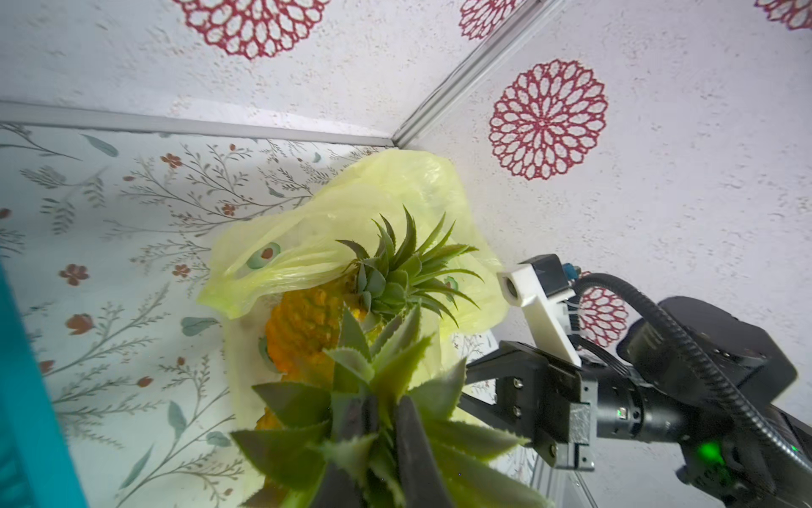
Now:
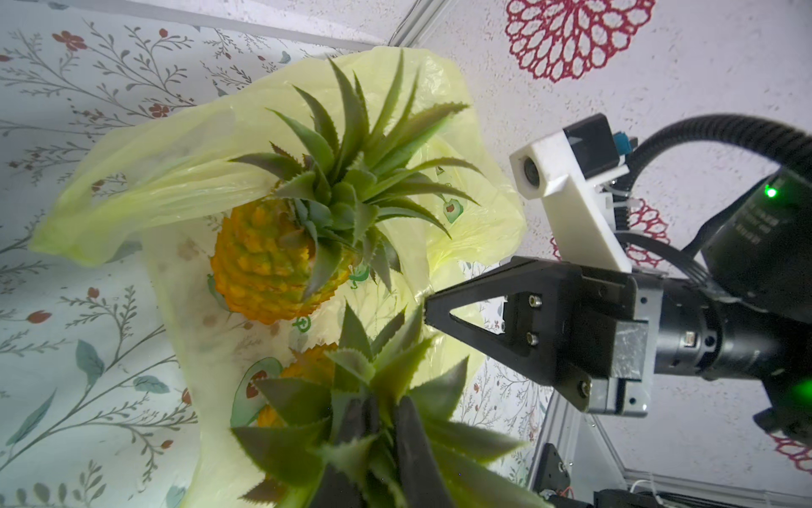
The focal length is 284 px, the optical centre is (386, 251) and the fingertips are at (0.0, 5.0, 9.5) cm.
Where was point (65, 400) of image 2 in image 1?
[159, 451]
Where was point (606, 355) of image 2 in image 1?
[565, 427]
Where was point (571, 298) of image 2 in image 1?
[541, 382]
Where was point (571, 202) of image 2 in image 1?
[539, 312]
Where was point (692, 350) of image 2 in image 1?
[625, 421]
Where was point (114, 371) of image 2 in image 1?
[193, 427]
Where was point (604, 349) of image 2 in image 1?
[564, 422]
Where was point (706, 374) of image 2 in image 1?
[640, 438]
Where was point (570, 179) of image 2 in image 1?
[537, 298]
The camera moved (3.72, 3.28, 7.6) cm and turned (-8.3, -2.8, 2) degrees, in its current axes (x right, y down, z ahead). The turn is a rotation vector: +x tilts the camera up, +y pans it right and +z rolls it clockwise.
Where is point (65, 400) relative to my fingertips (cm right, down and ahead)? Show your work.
Same point in image 1: (159, 451)
Lens distortion: small
With the camera's turn undone = (159, 451) rotated by (8.3, 2.8, -2) degrees = (204, 396)
Shift in x = 204 - 65 = 139 px
Pixels from centre = 204 - 386 = -182 px
Depth = (focal length * move right - pixels from centre * move ahead) / shift = (284 * 3.72 - (-182) * 7.6) / 139 = (1056.48 - (-1383.2)) / 139 = 2439.68 / 139 = 17.6 cm
Right of the camera: about -20.0 cm
Down from the camera: about 8.7 cm
From the fingertips = (right, down, depth) - fingertips = (-20.0, 8.7, 17.6) - (0.0, 5.0, 9.5) = (-20.0, 3.7, 8.1) cm
Is that point where the fingertips would close? no
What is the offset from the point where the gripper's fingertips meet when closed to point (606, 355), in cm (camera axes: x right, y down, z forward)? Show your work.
Same point in image 1: (565, 427)
Lens distortion: small, but non-square pixels can throw off triangulation
Depth: about 14.2 cm
Right of the camera: about 11.1 cm
Down from the camera: about 4.9 cm
From the fingertips = (right, down, depth) - fingertips = (11.1, 4.9, 14.2) - (0.0, 5.0, 9.5) = (11.1, -0.1, 4.7) cm
Is that point where the fingertips would close? no
